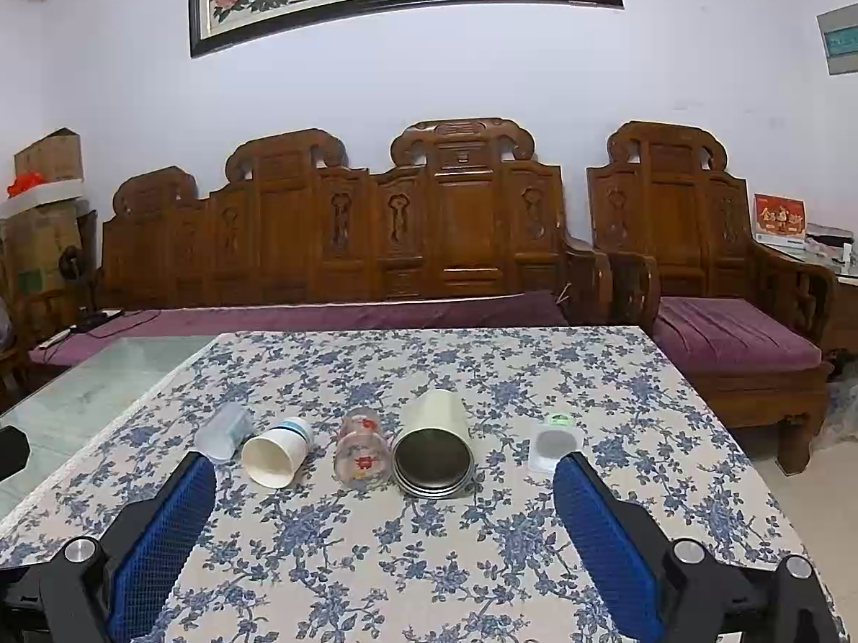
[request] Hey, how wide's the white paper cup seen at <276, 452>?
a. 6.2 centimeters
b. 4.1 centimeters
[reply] a
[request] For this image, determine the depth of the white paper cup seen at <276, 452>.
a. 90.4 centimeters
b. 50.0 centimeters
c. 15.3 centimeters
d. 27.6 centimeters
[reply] b
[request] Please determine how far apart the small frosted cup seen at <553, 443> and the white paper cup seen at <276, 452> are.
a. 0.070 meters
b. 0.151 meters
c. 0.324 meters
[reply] c
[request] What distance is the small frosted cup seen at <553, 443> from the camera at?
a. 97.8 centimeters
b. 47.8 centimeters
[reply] b
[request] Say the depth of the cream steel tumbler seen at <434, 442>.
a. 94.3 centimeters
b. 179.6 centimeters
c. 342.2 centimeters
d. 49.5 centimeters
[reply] d
